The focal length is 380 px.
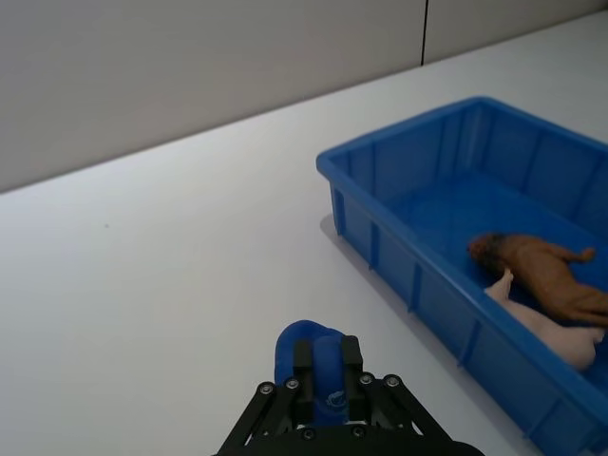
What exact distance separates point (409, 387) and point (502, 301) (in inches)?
2.88

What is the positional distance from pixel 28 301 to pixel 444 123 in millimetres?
354

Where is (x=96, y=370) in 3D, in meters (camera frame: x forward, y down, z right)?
(0.232, 0.093, -0.131)

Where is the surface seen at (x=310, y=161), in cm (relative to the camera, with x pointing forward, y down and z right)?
(40.0, -6.5, 0.5)

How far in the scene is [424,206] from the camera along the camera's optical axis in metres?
0.324

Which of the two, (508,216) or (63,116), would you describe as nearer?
(508,216)

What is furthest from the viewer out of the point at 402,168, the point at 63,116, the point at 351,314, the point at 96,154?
the point at 96,154

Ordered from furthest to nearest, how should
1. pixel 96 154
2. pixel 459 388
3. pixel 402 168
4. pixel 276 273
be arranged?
1. pixel 96 154
2. pixel 402 168
3. pixel 276 273
4. pixel 459 388

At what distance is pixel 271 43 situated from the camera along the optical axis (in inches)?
17.76

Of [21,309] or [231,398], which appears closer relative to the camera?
[231,398]

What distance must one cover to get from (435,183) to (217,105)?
0.276 meters

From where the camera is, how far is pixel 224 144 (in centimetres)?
43.6

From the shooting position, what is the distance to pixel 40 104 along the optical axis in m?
0.365

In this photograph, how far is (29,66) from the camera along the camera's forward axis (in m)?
0.347

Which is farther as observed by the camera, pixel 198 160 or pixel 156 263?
pixel 198 160

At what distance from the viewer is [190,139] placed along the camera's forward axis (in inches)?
17.73

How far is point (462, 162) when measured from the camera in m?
0.348

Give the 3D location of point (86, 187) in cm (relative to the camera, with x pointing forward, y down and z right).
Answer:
(38.3, -3.6, -22.5)

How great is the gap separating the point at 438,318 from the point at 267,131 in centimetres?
31.2

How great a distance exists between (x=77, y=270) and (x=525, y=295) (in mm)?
331

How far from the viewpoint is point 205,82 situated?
0.436m

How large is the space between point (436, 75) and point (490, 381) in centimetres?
47.0

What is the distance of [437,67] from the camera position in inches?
22.28
